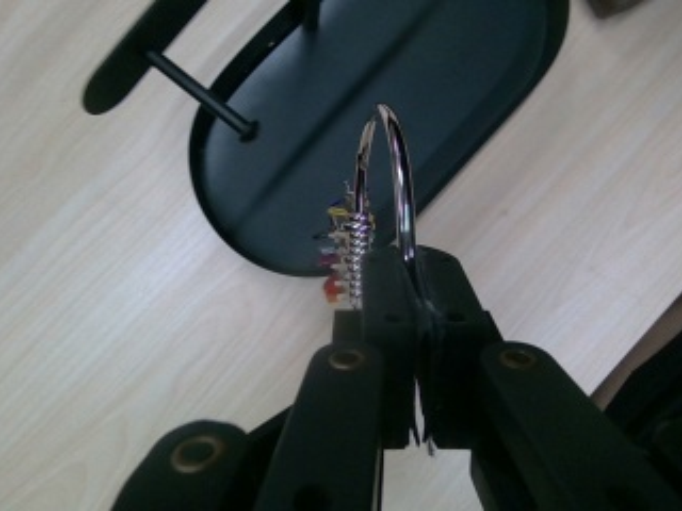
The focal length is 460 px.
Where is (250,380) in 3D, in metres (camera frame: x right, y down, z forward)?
(-0.064, 0.089, 0.333)

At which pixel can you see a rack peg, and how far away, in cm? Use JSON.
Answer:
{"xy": [201, 92], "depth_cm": 14.5}

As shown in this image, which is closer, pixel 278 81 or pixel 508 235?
pixel 278 81

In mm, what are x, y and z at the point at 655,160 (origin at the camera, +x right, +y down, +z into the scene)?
(242, -73, 343)

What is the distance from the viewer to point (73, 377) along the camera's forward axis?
324mm

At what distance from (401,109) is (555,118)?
117 mm

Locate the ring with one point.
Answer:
(393, 169)

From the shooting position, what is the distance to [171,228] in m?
0.322

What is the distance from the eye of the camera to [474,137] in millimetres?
331

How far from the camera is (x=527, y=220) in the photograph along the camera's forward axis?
13.34 inches

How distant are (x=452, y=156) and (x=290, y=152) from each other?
0.116 meters

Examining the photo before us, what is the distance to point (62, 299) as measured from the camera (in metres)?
0.320

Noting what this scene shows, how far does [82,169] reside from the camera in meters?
0.315

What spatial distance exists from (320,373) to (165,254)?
0.921 feet

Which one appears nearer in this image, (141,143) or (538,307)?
(141,143)

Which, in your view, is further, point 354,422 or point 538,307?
point 538,307

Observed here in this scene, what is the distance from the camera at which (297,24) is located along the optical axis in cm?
31.2

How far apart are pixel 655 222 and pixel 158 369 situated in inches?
15.18

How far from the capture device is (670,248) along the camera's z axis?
1.140 feet
